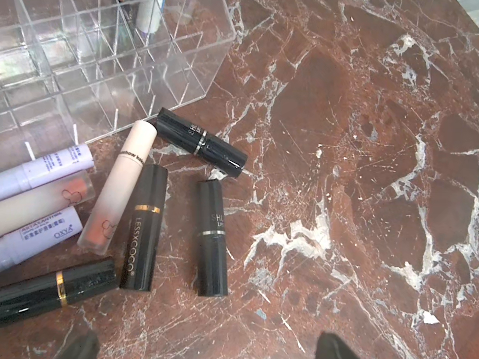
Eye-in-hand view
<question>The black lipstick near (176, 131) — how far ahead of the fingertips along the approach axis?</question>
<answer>approximately 16.5 centimeters</answer>
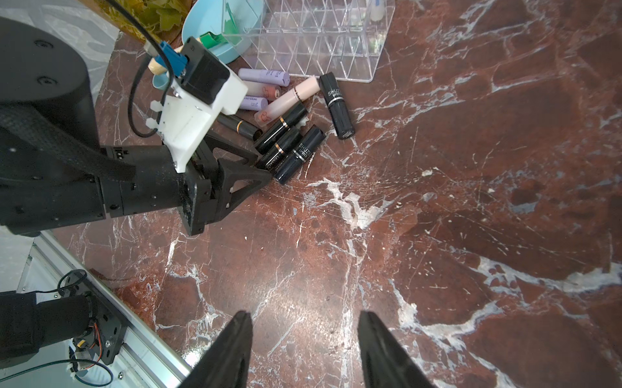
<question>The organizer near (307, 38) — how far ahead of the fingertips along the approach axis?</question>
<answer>approximately 29.1 centimeters</answer>
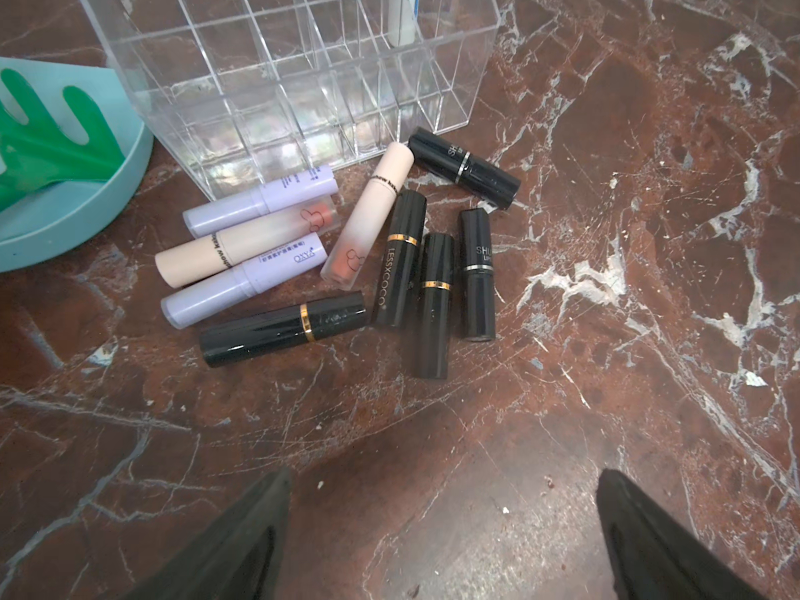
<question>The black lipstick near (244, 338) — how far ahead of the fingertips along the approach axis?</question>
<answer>approximately 7.7 centimeters</answer>
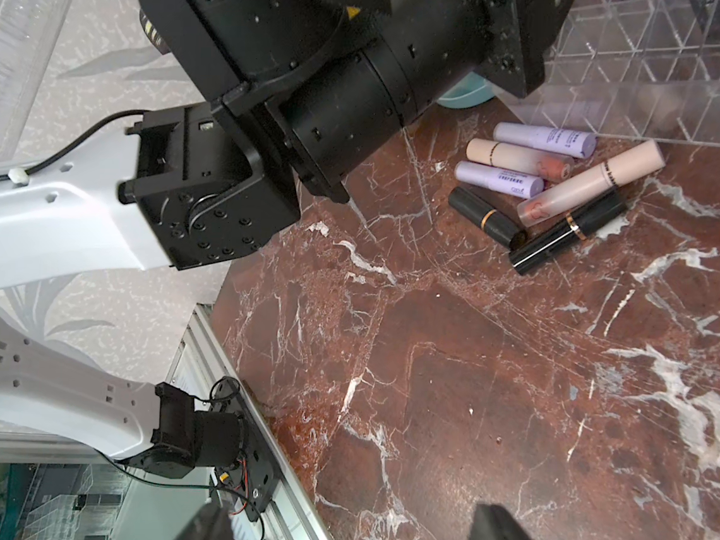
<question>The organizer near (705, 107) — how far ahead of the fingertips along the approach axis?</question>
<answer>approximately 21.8 centimeters</answer>
